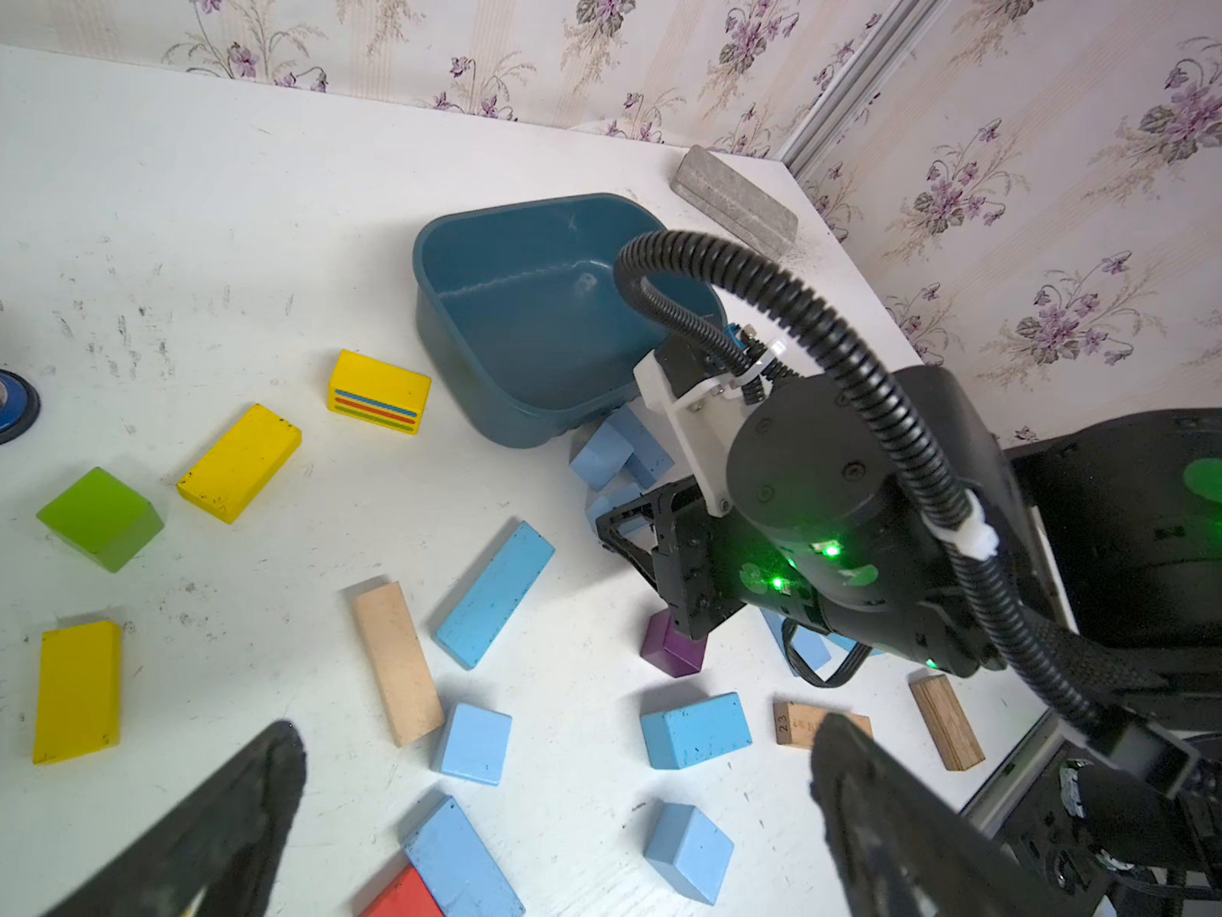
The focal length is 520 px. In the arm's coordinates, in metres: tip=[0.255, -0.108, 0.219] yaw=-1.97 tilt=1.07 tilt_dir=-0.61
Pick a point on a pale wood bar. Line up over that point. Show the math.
Pale wood bar: at (398, 663)
Where the gripper would land: (415, 776)
Offset right in the image ≈ -0.017 m
Offset up in the image ≈ 0.047 m
Image right, in the arm's axes = (cos(yaw), sin(yaw)) = (cos(-1.97), sin(-1.97)) = (-0.389, -0.921)
Image up, in the arm's axes = (-sin(yaw), cos(yaw)) = (0.921, -0.389)
Move = offset right × image right + offset up × image up = -0.017 × (-0.389, -0.921) + 0.047 × (0.921, -0.389) = (0.050, -0.003) m
New position = tip + move = (0.255, -0.108) + (0.050, -0.003) = (0.305, -0.111) m
Length of the move = √(0.050² + (-0.003)²) = 0.050 m
Lined up already (within 0.02 m)? 0.050 ≥ 0.02, so no
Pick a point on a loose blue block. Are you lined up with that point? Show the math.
Loose blue block: at (473, 743)
Where the gripper would land: (415, 776)
Offset right in the image ≈ 0.024 m
Offset up in the image ≈ 0.012 m
Image right, in the arm's axes = (cos(yaw), sin(yaw)) = (cos(-1.97), sin(-1.97)) = (-0.389, -0.921)
Image up, in the arm's axes = (-sin(yaw), cos(yaw)) = (0.921, -0.389)
Move = offset right × image right + offset up × image up = 0.024 × (-0.389, -0.921) + 0.012 × (0.921, -0.389) = (0.002, -0.027) m
New position = tip + move = (0.255, -0.108) + (0.002, -0.027) = (0.257, -0.135) m
Length of the move = √(0.002² + (-0.027)²) = 0.027 m
Lined up (within 0.02 m)? 0.027 ≥ 0.02, so no
